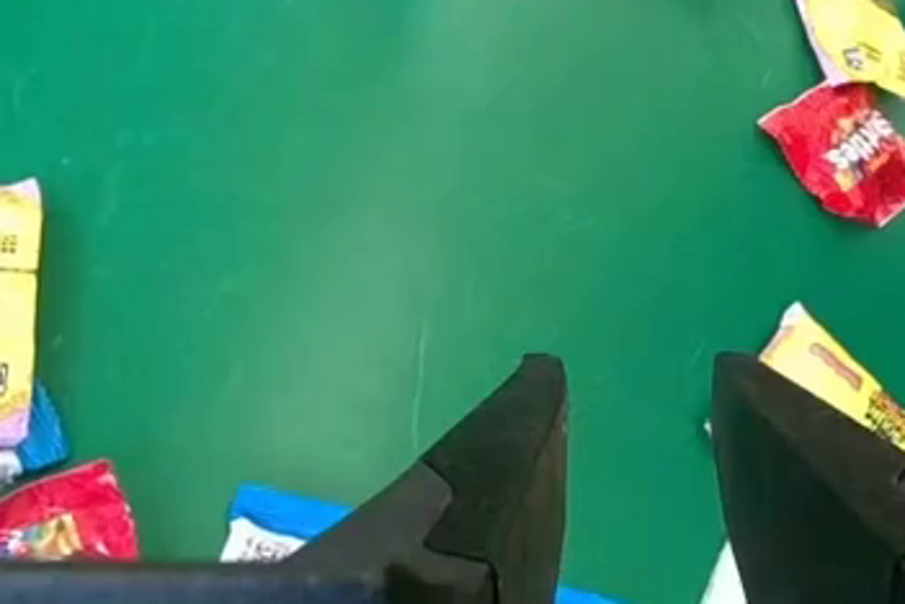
> answer left or right: which way must the yellow packet @ (857, 32) move to be horizontally centred in the image?
left
> Robot gripper question: is the red packet @ (60, 517) more than 270 mm from the fingertips in a straight line? Reply YES or NO.
NO.
> i need to know: does the red packet @ (60, 517) go farther from the camera or closer to the camera when it's moved to the yellow packet @ (857, 32)?
farther
> quick one: in the image, would the yellow packet @ (857, 32) go down or up to get to the red packet @ (60, 517)?
down
